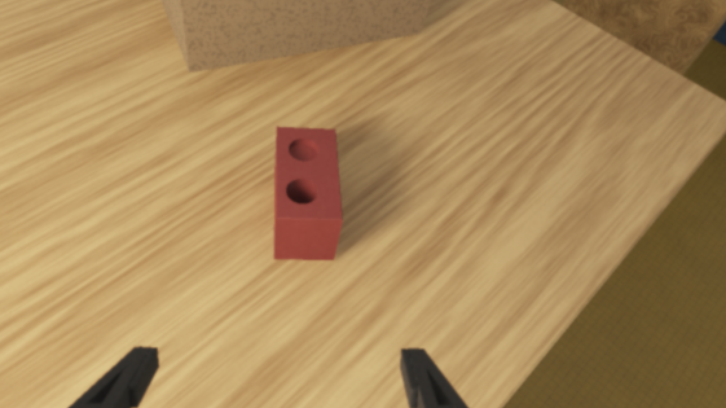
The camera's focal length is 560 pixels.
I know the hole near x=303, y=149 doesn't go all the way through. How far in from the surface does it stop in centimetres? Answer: 0.5 cm
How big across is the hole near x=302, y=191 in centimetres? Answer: 1.9 cm
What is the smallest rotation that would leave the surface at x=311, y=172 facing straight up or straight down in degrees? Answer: 1°
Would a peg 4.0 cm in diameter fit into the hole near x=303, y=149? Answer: Nope
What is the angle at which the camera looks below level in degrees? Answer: 51°
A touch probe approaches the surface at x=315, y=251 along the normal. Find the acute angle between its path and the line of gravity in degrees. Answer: 90°
